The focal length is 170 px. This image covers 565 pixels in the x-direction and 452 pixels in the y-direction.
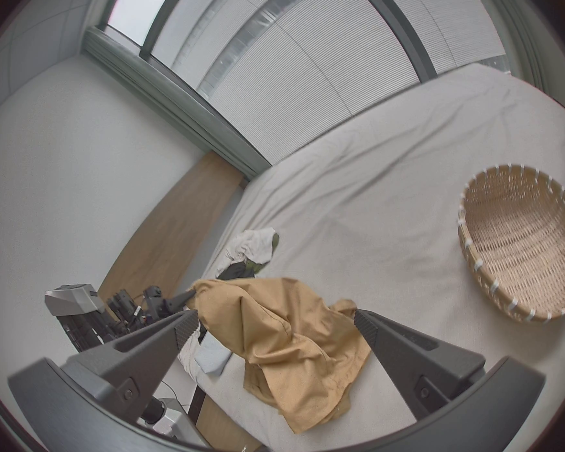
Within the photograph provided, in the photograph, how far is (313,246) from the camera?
493 mm

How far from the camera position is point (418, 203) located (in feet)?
1.08

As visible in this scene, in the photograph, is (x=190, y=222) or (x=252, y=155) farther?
(x=252, y=155)

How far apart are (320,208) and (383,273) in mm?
320

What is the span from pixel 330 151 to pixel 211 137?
38.94 inches

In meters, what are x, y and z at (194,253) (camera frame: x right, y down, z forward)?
(-0.567, 0.176, 1.004)

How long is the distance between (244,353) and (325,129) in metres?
1.31

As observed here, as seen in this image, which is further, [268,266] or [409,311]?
[268,266]

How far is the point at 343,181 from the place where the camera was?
0.57m

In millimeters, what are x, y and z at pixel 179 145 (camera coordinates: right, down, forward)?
(-872, -692, 1205)

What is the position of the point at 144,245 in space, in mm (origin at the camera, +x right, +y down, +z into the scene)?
(-803, 113, 796)

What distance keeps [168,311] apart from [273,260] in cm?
36.8

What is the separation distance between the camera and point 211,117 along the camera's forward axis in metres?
1.10

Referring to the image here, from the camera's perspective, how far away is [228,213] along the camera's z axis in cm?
136.1

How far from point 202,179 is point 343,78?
1215 millimetres

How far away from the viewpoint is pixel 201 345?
1.583 feet

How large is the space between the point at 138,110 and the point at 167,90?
33.9 cm

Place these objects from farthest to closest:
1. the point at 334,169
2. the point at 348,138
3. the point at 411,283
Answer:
the point at 348,138 > the point at 334,169 > the point at 411,283

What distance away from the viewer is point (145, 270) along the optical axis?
0.77 meters

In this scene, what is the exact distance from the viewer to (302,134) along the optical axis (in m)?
1.18

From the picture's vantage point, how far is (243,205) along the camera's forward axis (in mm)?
1217

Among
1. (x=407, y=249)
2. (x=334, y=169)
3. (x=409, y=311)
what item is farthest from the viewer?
(x=334, y=169)
